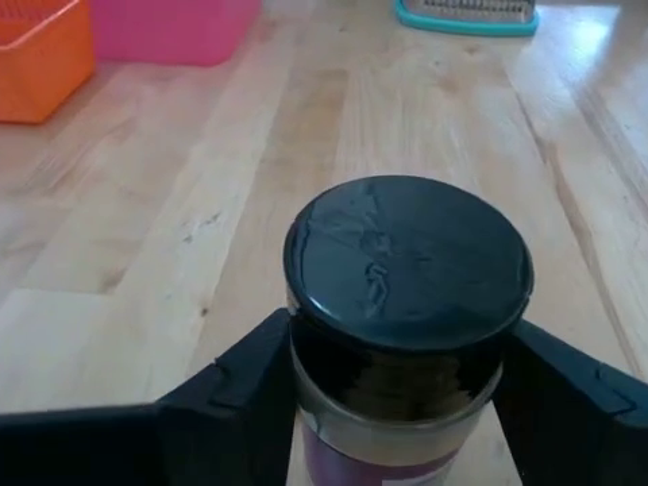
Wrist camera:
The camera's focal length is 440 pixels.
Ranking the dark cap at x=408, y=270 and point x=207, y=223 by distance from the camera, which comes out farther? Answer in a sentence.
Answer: Point x=207, y=223 is farther.
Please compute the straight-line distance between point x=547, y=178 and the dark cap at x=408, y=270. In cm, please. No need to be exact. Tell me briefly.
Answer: Roughly 23 cm.
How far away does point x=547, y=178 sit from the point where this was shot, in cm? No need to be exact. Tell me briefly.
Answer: Roughly 27 cm from the viewpoint.
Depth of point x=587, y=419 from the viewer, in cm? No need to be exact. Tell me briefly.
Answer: 6 cm or so.
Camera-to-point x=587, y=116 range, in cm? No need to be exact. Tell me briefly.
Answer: Approximately 33 cm.
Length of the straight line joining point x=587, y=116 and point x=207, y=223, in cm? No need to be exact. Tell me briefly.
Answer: About 29 cm apart.
